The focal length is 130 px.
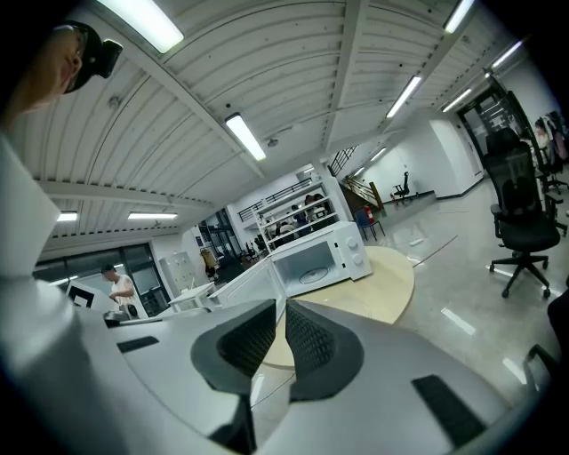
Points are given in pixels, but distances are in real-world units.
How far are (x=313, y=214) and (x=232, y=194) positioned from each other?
249.9 cm

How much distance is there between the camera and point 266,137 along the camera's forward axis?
2131 millimetres

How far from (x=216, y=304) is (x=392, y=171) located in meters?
5.821

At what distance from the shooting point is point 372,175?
13.403ft

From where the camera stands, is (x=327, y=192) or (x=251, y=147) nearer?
(x=251, y=147)

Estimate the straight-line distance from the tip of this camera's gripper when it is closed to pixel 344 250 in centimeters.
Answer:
51.4

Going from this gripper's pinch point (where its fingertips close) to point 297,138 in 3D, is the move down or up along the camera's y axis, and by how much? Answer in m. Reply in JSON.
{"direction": "up", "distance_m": 2.199}

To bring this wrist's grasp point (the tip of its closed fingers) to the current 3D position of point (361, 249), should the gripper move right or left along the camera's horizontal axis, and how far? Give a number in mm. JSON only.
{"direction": "right", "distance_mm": 341}

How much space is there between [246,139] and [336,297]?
82.72 inches

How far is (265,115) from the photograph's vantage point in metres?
1.724

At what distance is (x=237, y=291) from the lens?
15.51 inches

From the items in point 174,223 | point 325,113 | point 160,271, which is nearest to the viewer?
point 325,113

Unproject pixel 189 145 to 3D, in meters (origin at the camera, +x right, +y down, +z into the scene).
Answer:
(-1.403, -1.361, 1.603)

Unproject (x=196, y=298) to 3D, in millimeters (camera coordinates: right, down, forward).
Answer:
(-1333, 1010, 1803)

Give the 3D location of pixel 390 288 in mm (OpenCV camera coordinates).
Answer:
(387, 193, 382)

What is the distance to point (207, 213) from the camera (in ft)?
13.350

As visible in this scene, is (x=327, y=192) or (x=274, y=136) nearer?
(x=274, y=136)

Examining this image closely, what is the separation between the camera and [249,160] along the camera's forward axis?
2.431m

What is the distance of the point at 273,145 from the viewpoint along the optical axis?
6.656 ft

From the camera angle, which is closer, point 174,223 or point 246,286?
point 246,286

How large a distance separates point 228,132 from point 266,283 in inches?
81.60

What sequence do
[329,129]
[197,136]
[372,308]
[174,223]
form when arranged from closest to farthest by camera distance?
[372,308] → [197,136] → [329,129] → [174,223]

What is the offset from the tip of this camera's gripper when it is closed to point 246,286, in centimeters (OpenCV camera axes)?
(-11.3, 12.8, 33.3)

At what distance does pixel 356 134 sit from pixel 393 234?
2.949 m

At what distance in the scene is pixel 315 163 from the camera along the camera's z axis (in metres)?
3.405

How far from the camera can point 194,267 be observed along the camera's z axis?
163.83 inches

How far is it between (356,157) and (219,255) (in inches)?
235.71
